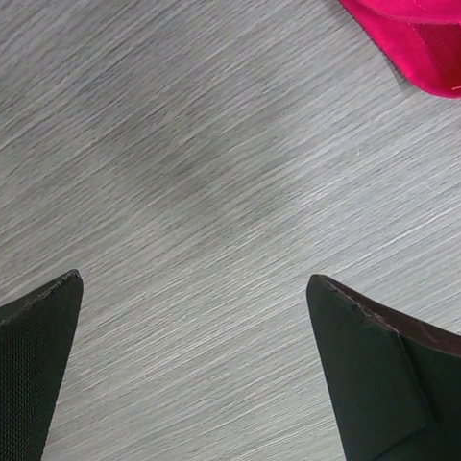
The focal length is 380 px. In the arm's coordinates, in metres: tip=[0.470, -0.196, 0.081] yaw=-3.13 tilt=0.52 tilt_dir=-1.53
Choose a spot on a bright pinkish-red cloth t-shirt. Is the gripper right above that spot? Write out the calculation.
Bright pinkish-red cloth t-shirt: at (449, 45)
Spot straight below the gripper: (200, 226)
Gap right in the image ~ 0.109 m
Gap up in the image ~ 0.089 m
Image right, in the arm's axes = (cos(yaw), sin(yaw)) = (cos(-3.13), sin(-3.13)) = (-1.000, -0.012)
Image up, in the arm's axes = (-sin(yaw), cos(yaw)) = (0.012, -1.000)
Move = gap right * image right + gap up * image up = 0.109 * (-1.000, -0.012) + 0.089 * (0.012, -1.000) = (-0.108, -0.090) m
New position = tip + move = (0.470, -0.196) + (-0.108, -0.090) = (0.362, -0.286) m
Length of the move = sqrt((-0.108)**2 + (-0.090)**2) = 0.141 m
Lined up (within 0.02 m)? 0.141 >= 0.02, so no
